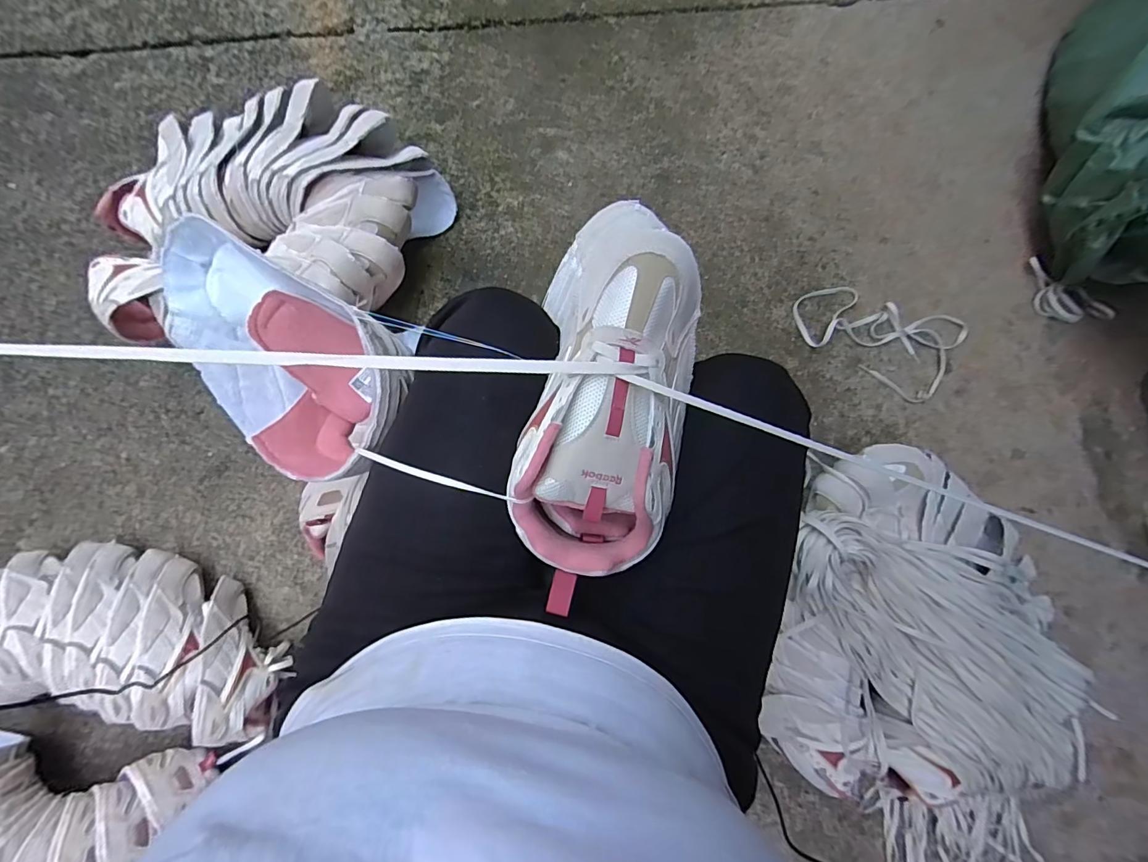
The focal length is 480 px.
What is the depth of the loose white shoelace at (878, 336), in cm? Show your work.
Edge pixels: (797, 298), (944, 379)
Actual span ≈ 28.0 cm
Span in the image = sqrt((944 - 797)^2 + (379 - 298)^2) = 168 px
Distance = focal length * actual span / span in the image = 480 * 28.0 / 168 = 80.0 cm
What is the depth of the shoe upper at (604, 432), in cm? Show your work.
Edge pixels: (644, 205), (563, 615)
Actual span ≈ 29.6 cm
Span in the image = sqrt((644 - 563)^2 + (615 - 205)^2) = 418 px
Distance = focal length * actual span / span in the image = 480 * 29.6 / 418 = 34.0 cm
